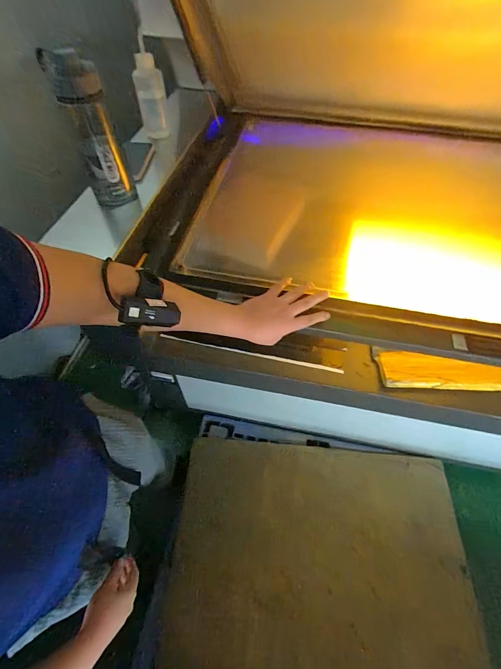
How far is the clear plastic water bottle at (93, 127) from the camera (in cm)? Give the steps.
Endpoints: (60, 48), (125, 204)
Real size ≈ 32.1 cm
Size in pixels = √((125 − 60)² + (204 − 48)²) = 169 px
Focal length ≈ 320 px
Distance = focal length × real size ÷ size in pixels = 320 × 32.1 ÷ 169 = 60.8 cm
